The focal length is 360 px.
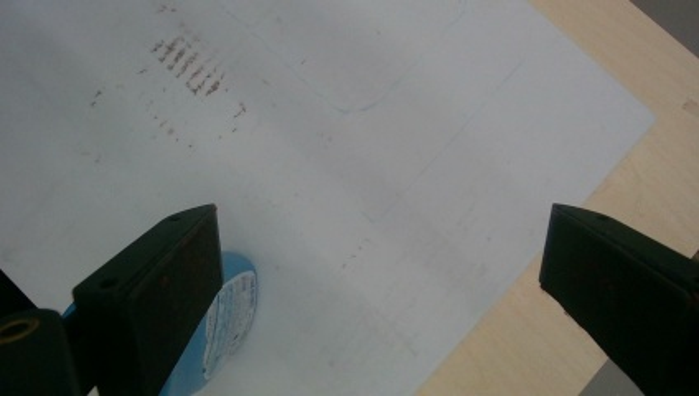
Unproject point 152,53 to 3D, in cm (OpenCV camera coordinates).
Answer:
(-19.1, -14.0, 34.6)

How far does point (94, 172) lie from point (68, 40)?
13.4 cm

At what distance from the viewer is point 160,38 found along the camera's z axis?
1.138ft

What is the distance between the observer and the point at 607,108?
1.098 ft

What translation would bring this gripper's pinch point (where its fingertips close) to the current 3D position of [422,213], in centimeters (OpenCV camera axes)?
(6.0, 0.8, 22.2)

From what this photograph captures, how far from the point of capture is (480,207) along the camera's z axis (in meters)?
0.333

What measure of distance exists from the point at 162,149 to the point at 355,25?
0.220 metres

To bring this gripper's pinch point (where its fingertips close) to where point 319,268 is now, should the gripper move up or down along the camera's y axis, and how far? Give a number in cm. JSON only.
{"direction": "down", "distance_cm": 5.9}

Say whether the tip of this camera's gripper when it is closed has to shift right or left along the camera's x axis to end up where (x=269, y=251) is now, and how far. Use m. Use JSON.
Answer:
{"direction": "left", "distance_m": 0.084}

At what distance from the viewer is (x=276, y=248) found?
1.109 feet

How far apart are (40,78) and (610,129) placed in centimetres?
55.2

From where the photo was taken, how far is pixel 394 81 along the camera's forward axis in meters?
0.341

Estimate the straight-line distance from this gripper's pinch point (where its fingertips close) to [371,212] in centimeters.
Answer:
22.4

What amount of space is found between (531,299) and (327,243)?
19.5 centimetres

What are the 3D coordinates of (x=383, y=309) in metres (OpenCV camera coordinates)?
(0.031, 0.103, 0.331)

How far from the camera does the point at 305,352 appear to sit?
0.333 m

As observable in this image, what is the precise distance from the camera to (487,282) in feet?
1.079

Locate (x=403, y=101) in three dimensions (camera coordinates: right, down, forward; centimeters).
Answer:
(5.1, -9.1, 34.0)

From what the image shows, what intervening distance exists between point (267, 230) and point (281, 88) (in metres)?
0.136

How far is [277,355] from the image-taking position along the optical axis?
33.4 cm

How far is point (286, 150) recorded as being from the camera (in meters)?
0.341

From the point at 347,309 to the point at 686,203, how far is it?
0.334 metres
